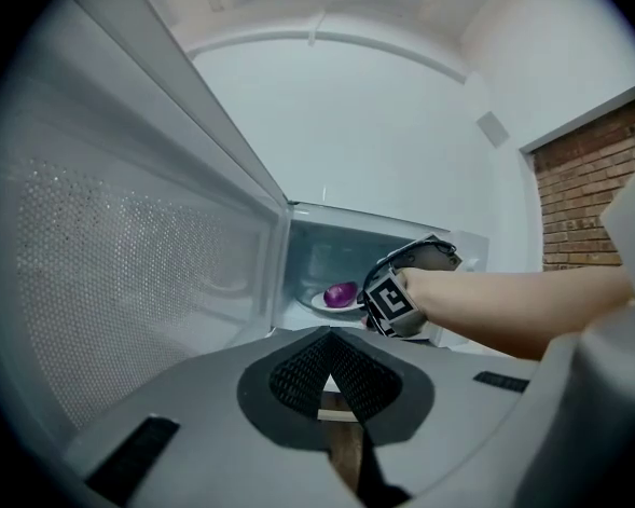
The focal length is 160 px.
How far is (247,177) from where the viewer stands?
5.29 inches

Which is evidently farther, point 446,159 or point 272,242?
point 446,159

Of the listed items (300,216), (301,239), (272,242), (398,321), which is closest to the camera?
(398,321)

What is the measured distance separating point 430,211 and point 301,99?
32.26 inches

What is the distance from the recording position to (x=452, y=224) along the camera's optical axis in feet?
1.970

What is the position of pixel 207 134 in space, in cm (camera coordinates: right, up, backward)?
(-6.6, 6.9, -7.2)

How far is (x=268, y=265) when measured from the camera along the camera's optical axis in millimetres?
250

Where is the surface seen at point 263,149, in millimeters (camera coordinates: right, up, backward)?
(-240, 452, -617)

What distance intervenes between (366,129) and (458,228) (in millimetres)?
629

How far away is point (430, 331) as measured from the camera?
0.906 feet

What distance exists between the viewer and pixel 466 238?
0.825ft

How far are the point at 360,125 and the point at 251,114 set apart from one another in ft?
1.740

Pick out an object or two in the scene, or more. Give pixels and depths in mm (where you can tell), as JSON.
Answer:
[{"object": "purple eggplant", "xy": [339, 293]}, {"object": "white plate", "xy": [322, 307], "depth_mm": 328}]

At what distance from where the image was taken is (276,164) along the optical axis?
24.22 inches

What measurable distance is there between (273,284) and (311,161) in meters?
0.552

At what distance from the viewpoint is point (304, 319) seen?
0.297 m

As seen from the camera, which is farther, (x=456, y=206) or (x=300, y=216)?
(x=456, y=206)

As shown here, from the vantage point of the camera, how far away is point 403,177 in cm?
60.5
